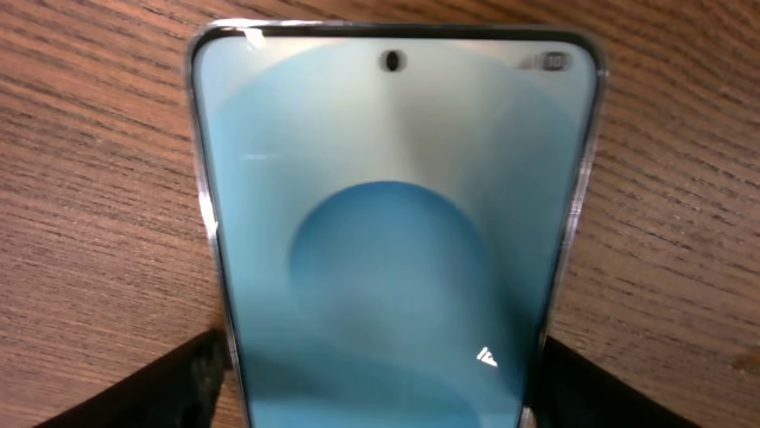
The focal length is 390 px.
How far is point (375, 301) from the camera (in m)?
0.083
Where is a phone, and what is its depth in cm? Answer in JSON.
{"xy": [394, 137], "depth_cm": 7.1}
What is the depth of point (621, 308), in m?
0.090
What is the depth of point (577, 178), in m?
0.078
